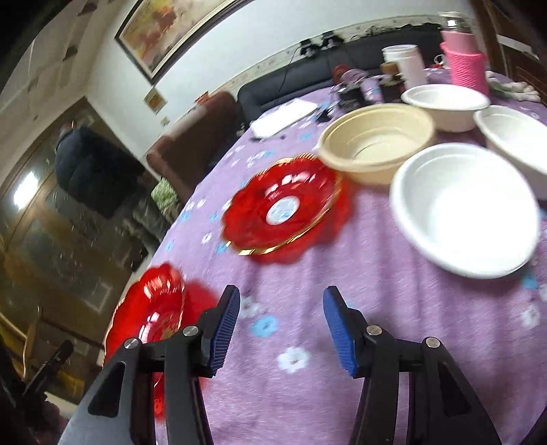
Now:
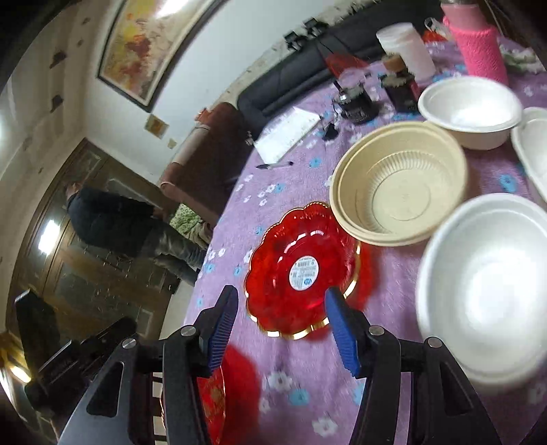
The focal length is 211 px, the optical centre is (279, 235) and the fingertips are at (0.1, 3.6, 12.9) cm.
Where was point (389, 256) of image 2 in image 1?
[365, 194]
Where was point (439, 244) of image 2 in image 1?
[407, 171]
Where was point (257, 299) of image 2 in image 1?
[234, 228]
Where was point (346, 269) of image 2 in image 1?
[323, 205]
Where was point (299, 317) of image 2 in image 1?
[275, 240]
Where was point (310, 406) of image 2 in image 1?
[277, 336]
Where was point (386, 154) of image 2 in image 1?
[371, 128]
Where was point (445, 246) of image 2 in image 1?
[412, 175]
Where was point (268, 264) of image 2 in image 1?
[249, 203]
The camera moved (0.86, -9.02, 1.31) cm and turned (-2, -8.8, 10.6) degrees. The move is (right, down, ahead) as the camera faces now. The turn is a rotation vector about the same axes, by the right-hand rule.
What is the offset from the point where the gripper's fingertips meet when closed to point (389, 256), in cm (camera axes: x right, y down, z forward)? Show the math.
In image 1: (365, 194)
Lens distortion: too large to triangulate
Estimated depth: about 18.1 cm
Right of the camera: about 10.6 cm
Down from the camera: about 2.1 cm
Offset = (right, down, depth) - fingertips = (10.6, 2.1, 18.1) - (0.1, 3.6, 12.9) = (10.5, -1.5, 5.2) cm
Between the fingers? no
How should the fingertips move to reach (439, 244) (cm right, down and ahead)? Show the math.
In image 1: (407, 171)
Lens distortion: too large to triangulate
Estimated depth: about 11.3 cm
Right of the camera: about 10.9 cm
Down from the camera: about 0.6 cm
Offset = (right, down, depth) - fingertips = (10.9, 0.6, 11.3) - (0.1, 3.6, 12.9) = (10.8, -3.0, -1.6) cm
Between the fingers? no
